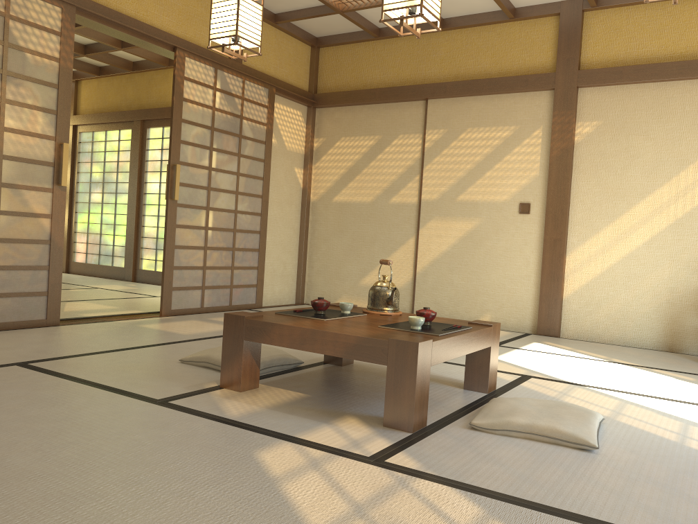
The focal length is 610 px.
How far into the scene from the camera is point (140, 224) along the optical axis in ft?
27.7

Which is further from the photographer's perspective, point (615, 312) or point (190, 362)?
point (615, 312)

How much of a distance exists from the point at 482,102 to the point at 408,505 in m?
4.91

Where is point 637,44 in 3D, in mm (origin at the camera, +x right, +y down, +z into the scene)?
(2450, -1850, 5215)

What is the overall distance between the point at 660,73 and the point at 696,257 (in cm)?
154

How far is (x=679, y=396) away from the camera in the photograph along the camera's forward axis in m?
3.33

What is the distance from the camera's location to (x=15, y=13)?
13.1 ft

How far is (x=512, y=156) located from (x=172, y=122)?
10.1 ft

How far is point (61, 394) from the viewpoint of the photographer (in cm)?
258

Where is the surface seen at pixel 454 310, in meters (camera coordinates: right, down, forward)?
(1.04, 0.48, 6.06)

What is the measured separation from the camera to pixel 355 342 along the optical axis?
249cm

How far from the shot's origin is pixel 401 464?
2.01m

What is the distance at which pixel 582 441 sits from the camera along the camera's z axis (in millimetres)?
2277

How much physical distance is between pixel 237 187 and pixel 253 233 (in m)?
0.50

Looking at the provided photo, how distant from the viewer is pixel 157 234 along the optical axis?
832 cm

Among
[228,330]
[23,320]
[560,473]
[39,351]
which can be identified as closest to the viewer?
[560,473]

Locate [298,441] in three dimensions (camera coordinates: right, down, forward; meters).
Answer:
(-0.18, 0.63, 2.17)

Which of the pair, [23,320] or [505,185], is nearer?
[23,320]

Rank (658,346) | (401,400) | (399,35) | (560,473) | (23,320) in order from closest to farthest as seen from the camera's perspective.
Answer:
(560,473) → (401,400) → (399,35) → (23,320) → (658,346)

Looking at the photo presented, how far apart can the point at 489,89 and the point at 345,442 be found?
4.49 meters

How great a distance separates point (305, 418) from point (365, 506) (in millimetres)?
824

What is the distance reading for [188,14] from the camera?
5347 millimetres

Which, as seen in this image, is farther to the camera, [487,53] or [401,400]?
[487,53]
